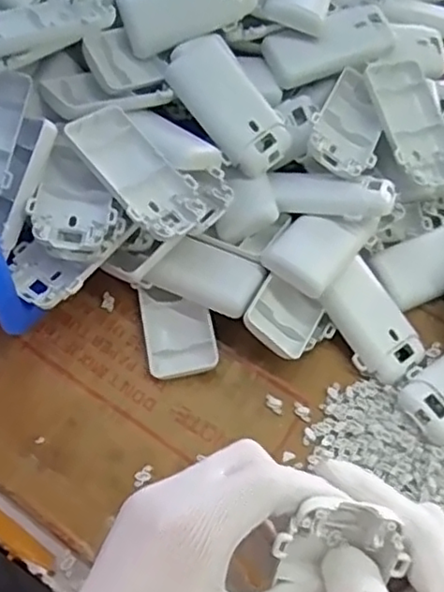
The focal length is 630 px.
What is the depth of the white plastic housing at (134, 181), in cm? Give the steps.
Edge pixels: (79, 118), (192, 228)
Real size ~ 9.7 cm
Size in the image = sqrt((192 - 79)**2 + (228 - 118)**2) = 158 px
Distance from the camera = focal length * real size / size in the image = 630 * 9.7 / 158 = 38.7 cm
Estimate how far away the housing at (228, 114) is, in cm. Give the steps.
Edge pixels: (183, 43), (273, 166)
Real size ~ 10.5 cm
Size in the image = sqrt((273 - 183)**2 + (166 - 43)**2) = 152 px
Distance from the camera = focal length * real size / size in the image = 630 * 10.5 / 152 = 43.5 cm
